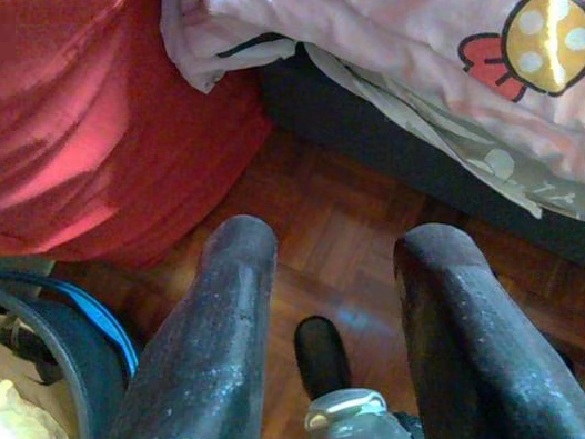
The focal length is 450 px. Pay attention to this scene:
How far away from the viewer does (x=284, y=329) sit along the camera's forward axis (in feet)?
2.326

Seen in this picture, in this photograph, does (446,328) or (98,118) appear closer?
(446,328)

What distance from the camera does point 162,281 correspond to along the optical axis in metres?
0.753

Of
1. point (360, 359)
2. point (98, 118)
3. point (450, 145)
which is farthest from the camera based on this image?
point (360, 359)

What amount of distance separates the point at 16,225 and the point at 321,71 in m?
0.332

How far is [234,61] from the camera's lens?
1.530 ft

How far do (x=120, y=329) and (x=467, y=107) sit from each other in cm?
46.0

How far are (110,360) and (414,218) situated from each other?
475 millimetres

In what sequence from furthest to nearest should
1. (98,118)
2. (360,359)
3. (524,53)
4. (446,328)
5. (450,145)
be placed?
1. (360,359)
2. (450,145)
3. (98,118)
4. (524,53)
5. (446,328)

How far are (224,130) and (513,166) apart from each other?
1.206ft

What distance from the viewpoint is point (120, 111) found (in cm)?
43.7

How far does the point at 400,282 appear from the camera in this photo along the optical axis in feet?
0.329

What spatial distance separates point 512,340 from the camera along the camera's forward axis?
61 mm

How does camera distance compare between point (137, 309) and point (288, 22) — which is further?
point (137, 309)

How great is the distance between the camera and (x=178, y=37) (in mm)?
457

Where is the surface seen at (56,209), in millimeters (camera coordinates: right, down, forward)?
(-213, -9, 415)

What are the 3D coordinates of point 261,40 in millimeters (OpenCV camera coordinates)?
(-30, -175, 446)

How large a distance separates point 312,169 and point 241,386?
0.688m

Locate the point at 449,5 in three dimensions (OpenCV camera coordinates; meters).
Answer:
(0.107, -0.147, 0.309)

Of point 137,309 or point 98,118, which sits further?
point 137,309

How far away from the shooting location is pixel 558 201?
454mm

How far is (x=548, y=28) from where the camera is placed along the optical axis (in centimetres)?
29.7
